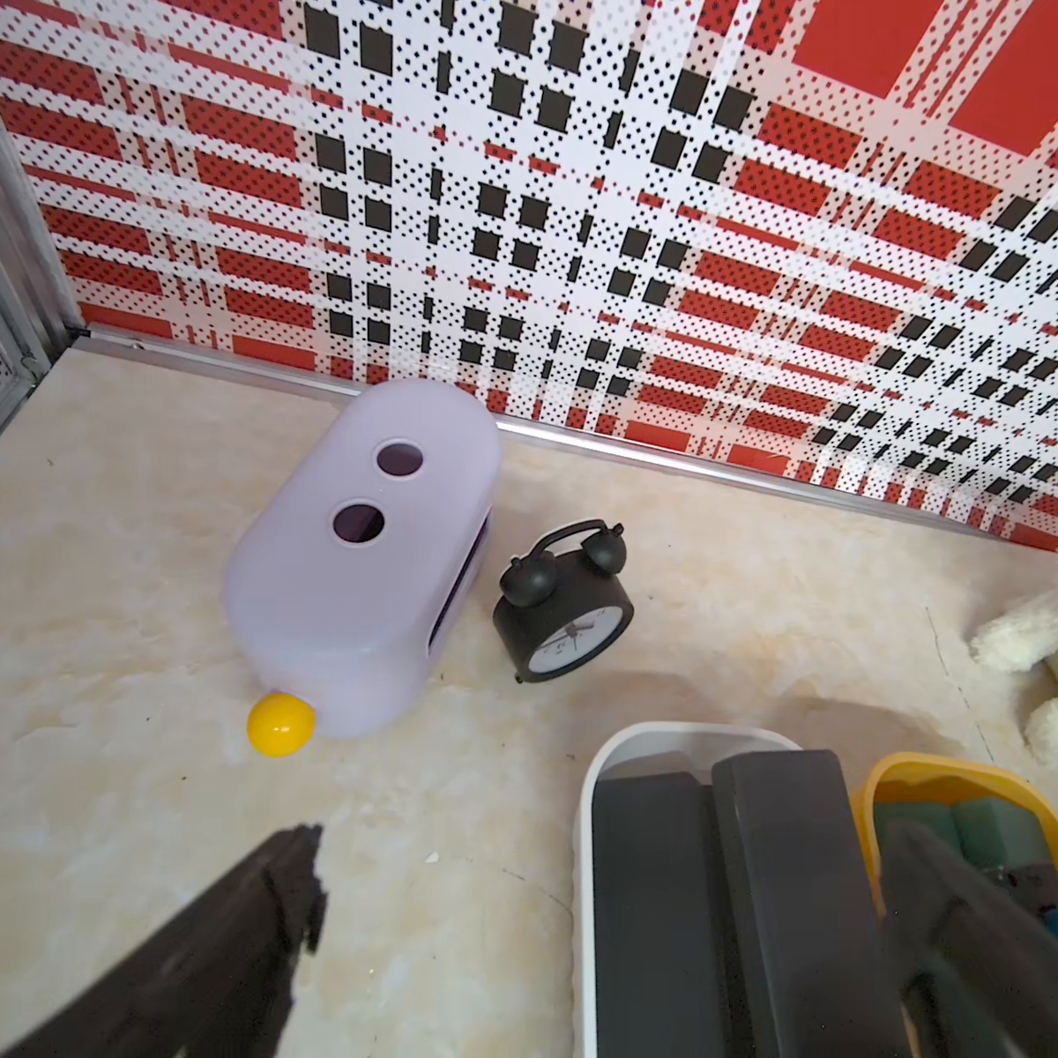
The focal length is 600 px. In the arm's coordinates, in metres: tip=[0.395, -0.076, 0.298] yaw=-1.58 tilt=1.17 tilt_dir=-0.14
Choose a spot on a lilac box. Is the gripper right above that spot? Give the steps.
Lilac box: at (362, 569)
Where the gripper would land: (434, 984)
Offset right in the image ≈ -0.070 m
Offset up in the image ≈ 0.153 m
Image right, in the arm's axes = (cos(yaw), sin(yaw)) = (cos(-1.58), sin(-1.58)) = (-0.009, -1.000)
Image up, in the arm's axes = (-sin(yaw), cos(yaw)) = (1.000, -0.009)
Move = offset right × image right + offset up × image up = -0.070 × (-0.009, -1.000) + 0.153 × (1.000, -0.009) = (0.154, 0.069) m
Goal = tip + move = (0.395, -0.076) + (0.154, 0.069) = (0.549, -0.007) m
Length of the move = √(0.154² + 0.069²) = 0.169 m
Lined up (within 0.02 m)? 0.169 ≥ 0.02, so no
